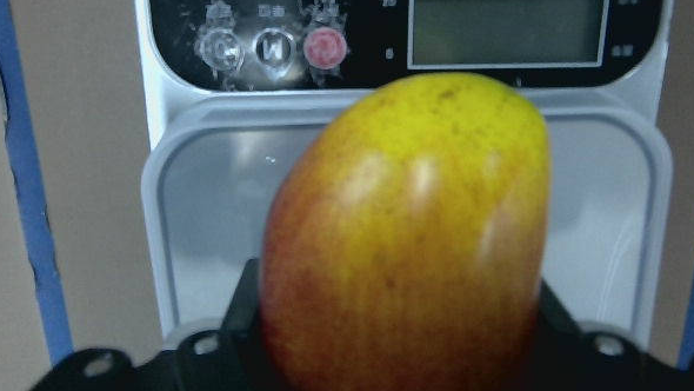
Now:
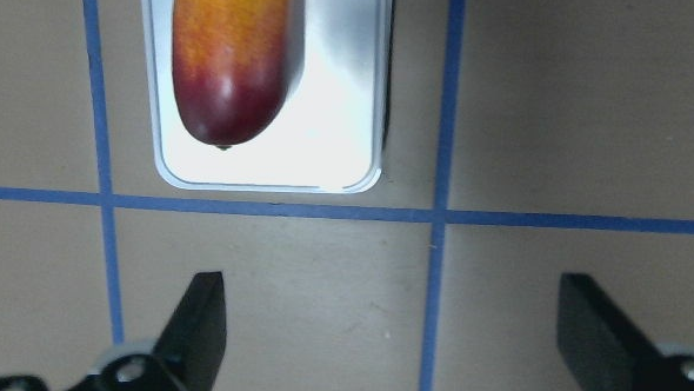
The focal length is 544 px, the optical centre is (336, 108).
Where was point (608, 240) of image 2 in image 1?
out of view
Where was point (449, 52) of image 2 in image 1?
out of view
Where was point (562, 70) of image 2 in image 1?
out of view
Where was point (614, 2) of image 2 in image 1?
out of view
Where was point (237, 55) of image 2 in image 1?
out of view
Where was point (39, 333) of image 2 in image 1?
out of view
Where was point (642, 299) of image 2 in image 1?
out of view
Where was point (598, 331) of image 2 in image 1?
on the gripper
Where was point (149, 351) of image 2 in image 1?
on the gripper
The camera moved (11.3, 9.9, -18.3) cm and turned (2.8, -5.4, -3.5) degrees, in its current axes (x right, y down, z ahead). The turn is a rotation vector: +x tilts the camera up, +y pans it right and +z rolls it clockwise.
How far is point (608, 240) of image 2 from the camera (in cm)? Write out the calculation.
In image 1: out of view, so can't triangulate
Estimated depth: about 37.2 cm
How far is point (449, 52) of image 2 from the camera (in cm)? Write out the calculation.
In image 1: out of view, so can't triangulate
Estimated depth: about 35.4 cm
